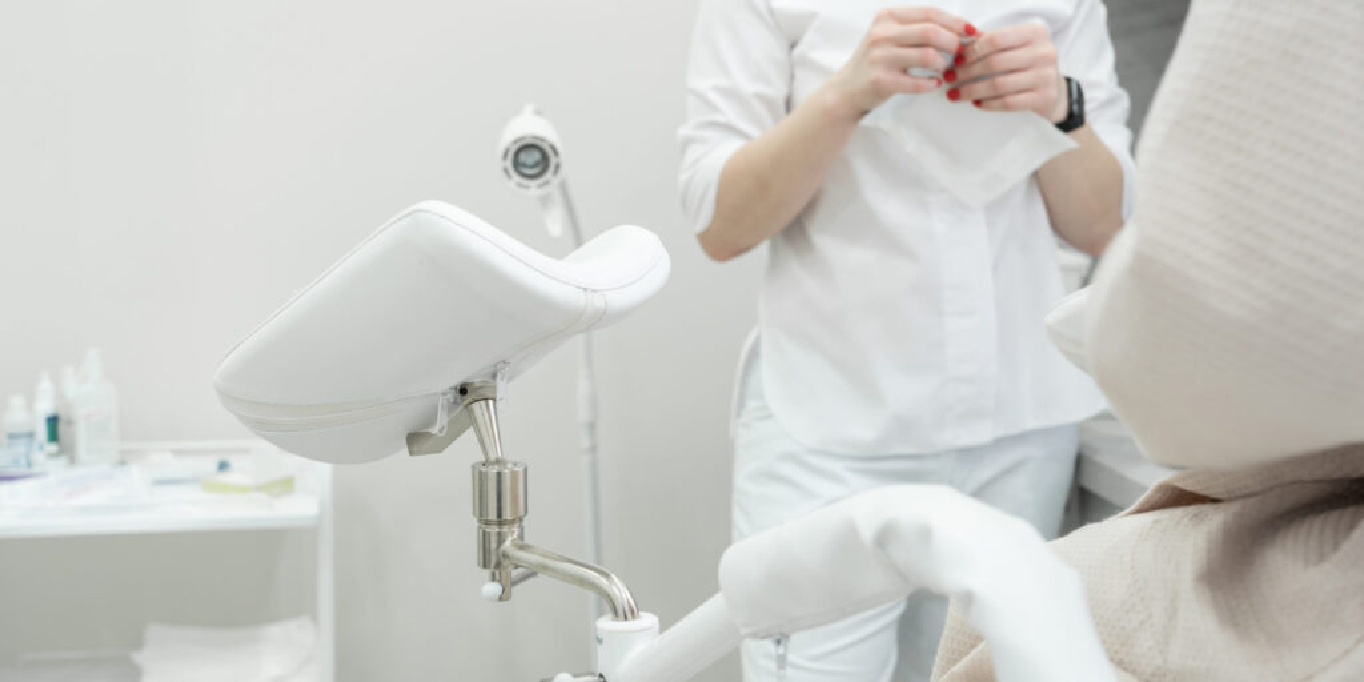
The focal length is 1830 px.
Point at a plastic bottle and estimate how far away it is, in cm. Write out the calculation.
Position in the image: (96, 414)
Opposite edges: (93, 348), (99, 462)
Size in the image = √((99 - 93)² + (462 - 348)²) = 114 px
Physical size ≈ 19.3 cm
Depth = focal length × physical size / size in the image = 1830 × 19.3 / 114 = 309.8 cm
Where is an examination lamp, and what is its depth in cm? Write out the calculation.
Position in the image: (560, 215)
Opposite edges: (530, 104), (597, 612)
Size in the image = √((597 - 530)² + (612 - 104)²) = 512 px
Physical size ≈ 78.9 cm
Depth = focal length × physical size / size in the image = 1830 × 78.9 / 512 = 282.0 cm
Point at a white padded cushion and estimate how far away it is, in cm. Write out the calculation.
Position in the image: (422, 329)
Opposite edges: (227, 402), (657, 239)
Size in the image = √((657 - 227)² + (402 - 239)²) = 460 px
Physical size ≈ 38.7 cm
Depth = focal length × physical size / size in the image = 1830 × 38.7 / 460 = 154.0 cm
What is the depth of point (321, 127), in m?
3.328
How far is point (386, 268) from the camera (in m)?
1.476
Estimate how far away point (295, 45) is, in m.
3.302
